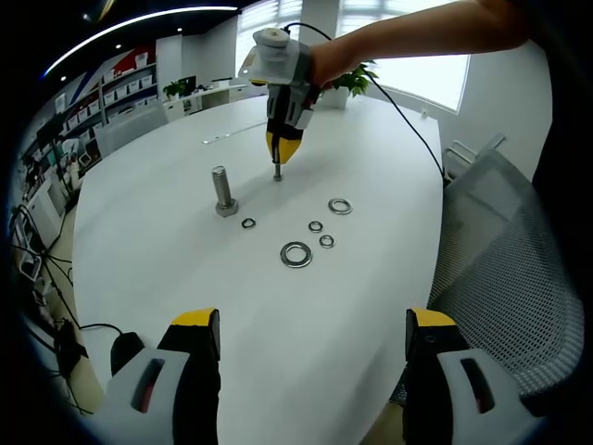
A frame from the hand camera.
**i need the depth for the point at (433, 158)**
around 52.2 cm

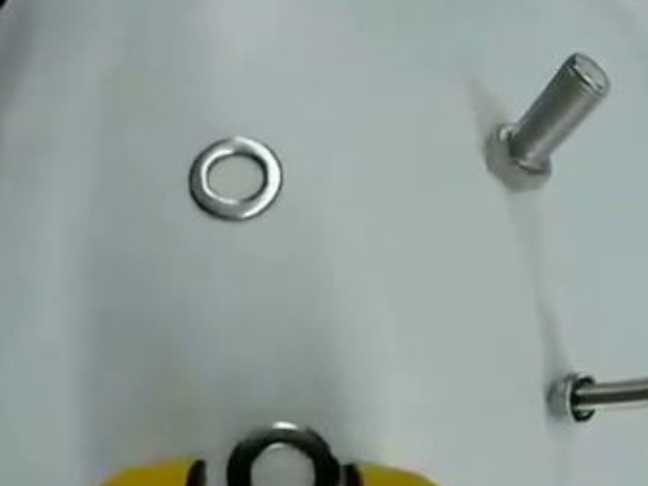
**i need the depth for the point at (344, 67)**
around 18.3 cm

